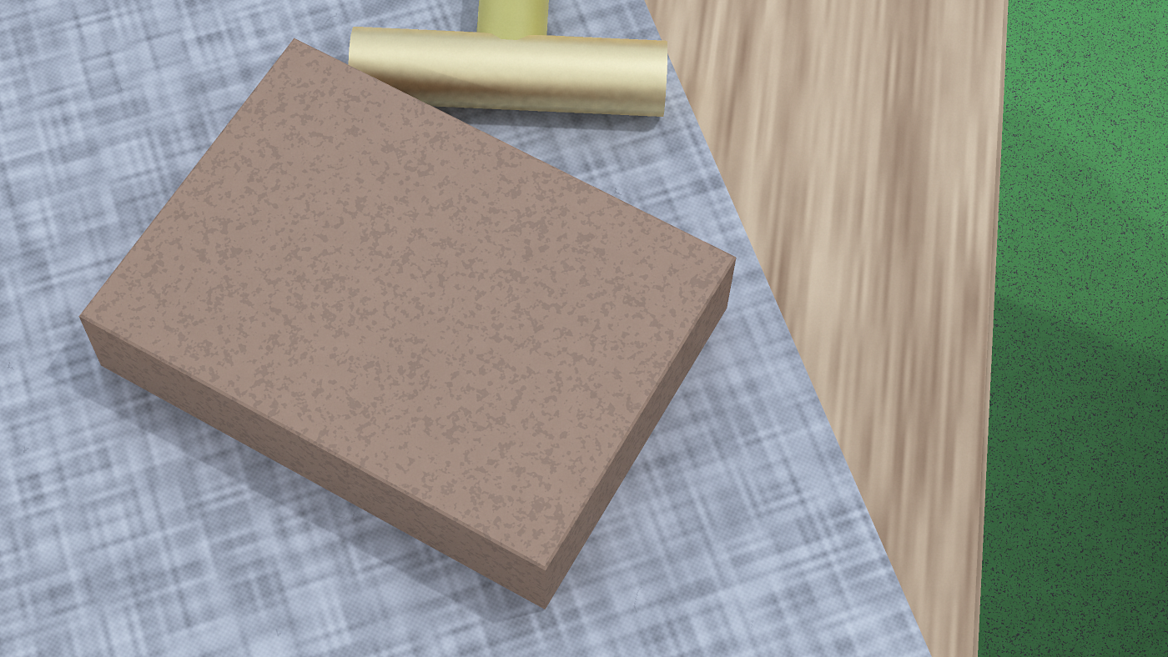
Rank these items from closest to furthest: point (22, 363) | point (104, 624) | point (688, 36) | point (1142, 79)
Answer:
point (104, 624), point (22, 363), point (688, 36), point (1142, 79)

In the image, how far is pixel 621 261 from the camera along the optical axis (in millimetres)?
636

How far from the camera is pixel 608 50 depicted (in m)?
0.69

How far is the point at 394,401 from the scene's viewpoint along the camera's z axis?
0.61 metres

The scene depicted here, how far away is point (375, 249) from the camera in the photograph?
63.6 cm

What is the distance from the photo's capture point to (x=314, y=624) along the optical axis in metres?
0.62

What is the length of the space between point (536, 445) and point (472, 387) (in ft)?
0.09

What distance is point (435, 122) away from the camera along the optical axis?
658 mm

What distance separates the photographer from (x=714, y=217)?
687 mm

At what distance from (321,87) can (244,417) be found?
4.66 inches

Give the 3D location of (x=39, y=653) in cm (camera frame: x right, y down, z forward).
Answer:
(-16.8, 10.0, 61.2)

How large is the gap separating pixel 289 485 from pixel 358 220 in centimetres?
8.8

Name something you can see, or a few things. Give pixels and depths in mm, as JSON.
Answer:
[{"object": "box", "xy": [414, 317], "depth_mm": 625}]

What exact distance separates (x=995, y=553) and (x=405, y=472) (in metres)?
0.98

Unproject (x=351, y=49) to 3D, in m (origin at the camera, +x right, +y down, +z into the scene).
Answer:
(-0.080, -0.096, 0.684)

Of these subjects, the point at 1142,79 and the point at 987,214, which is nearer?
the point at 987,214

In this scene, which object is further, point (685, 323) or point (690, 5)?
point (690, 5)

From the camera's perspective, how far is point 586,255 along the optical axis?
2.088 ft
